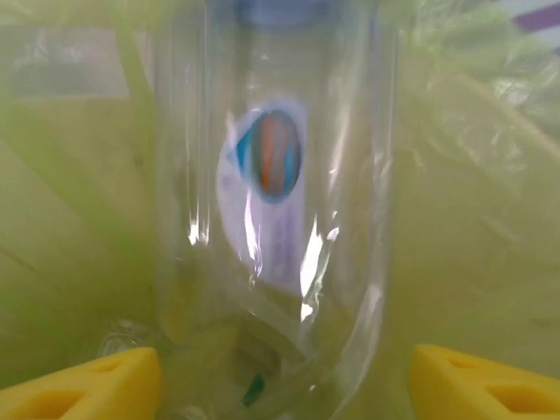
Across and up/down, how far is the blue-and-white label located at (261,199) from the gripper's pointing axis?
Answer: 0.7 cm left, 2.8 cm up.
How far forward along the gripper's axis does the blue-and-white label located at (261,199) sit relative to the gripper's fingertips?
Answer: 4.3 cm.
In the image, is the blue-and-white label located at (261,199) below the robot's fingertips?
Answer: No.
